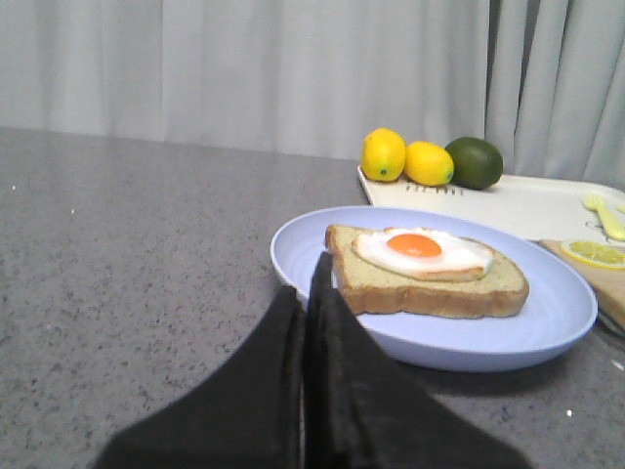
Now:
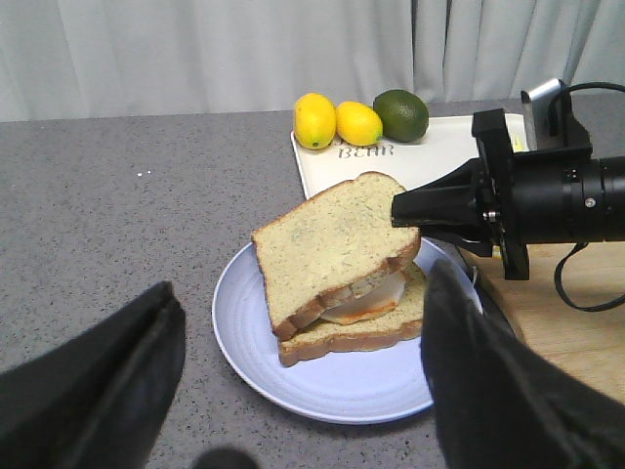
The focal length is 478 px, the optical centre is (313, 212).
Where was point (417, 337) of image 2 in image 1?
[510, 316]
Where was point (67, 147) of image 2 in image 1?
[139, 154]
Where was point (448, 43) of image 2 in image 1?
[521, 114]
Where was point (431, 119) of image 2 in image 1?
[503, 175]
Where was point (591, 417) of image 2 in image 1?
on the gripper
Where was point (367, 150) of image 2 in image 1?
[436, 190]
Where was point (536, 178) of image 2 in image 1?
out of view
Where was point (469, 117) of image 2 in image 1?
[544, 181]
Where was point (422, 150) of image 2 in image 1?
[495, 197]
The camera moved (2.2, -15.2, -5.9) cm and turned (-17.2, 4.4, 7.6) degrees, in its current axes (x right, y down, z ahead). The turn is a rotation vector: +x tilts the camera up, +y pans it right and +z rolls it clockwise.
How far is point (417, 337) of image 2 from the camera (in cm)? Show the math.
Match in image 1: (510, 316)
Lens distortion: small
Corrected for the turn = (510, 316) rotated by (17.2, -4.4, -7.6) degrees = (468, 147)
Parallax in y = 147 − 337 = -190 px
Pixels from centre = 147 − 212 = -65 px
Depth = (focal length × move down − pixels from centre × move ahead) / parallax = (478 × (-15.2) − (-65) × (-5.9)) / (-190) = (-7265.6 − 383.5) / (-190) = -7649.1 / (-190) = 40.3 cm
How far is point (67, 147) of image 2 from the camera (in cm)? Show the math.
Match in image 1: (139, 154)
Lens distortion: small
Corrected for the turn = (139, 154) rotated by (17.2, -4.4, -7.6) degrees = (63, 24)
Parallax in y = 24 − 147 = -123 px
Pixels from centre = 24 − 212 = -188 px
Depth = (focal length × move down − pixels from centre × move ahead) / parallax = (478 × (-15.2) − (-188) × (-5.9)) / (-123) = (-7265.6 − 1109.2) / (-123) = -8374.8 / (-123) = 68.1 cm
